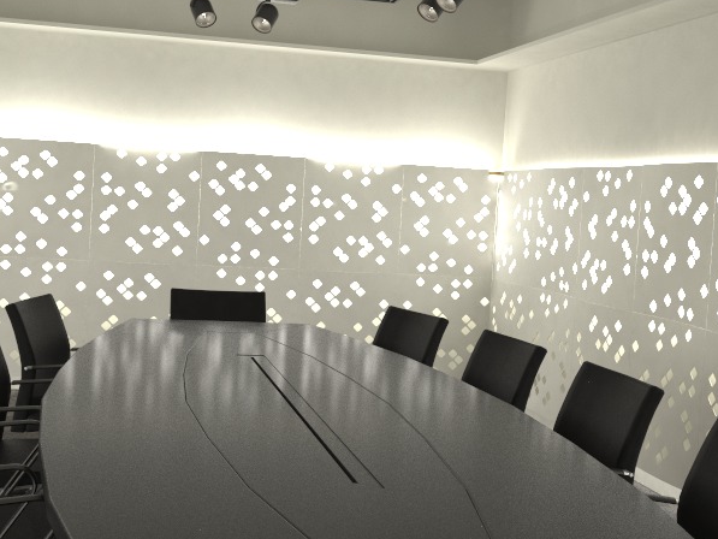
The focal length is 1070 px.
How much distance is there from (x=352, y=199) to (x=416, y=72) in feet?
2.90

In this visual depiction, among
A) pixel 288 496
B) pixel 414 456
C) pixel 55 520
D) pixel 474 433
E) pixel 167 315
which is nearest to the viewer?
pixel 55 520

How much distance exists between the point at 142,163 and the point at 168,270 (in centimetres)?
64

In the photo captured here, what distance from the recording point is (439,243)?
6406 millimetres

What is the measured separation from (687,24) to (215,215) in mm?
2895

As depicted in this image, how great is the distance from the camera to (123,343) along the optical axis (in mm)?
3573

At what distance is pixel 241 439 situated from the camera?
2.29 metres

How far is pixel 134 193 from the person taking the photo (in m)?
5.97

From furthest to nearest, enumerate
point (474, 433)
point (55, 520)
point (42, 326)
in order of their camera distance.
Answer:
point (42, 326) → point (474, 433) → point (55, 520)

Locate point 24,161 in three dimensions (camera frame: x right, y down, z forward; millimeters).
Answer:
(-1878, -604, 5952)

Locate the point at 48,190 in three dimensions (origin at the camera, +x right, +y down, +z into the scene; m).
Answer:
(-1.71, -0.43, 5.86)

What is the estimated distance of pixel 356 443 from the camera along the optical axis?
2320 mm

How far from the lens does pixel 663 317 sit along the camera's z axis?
14.9ft

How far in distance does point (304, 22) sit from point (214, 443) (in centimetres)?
440

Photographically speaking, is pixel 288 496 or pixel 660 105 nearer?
pixel 288 496

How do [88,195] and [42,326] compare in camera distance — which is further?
[88,195]

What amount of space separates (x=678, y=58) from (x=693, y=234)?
0.82 m

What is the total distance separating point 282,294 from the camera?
6205mm

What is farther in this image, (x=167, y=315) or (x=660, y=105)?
(x=167, y=315)

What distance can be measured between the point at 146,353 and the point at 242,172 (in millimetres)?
2956

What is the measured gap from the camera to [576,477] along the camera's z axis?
7.04 ft

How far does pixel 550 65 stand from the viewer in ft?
19.4

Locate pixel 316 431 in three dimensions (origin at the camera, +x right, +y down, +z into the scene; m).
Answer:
(-0.10, 0.37, 2.42)
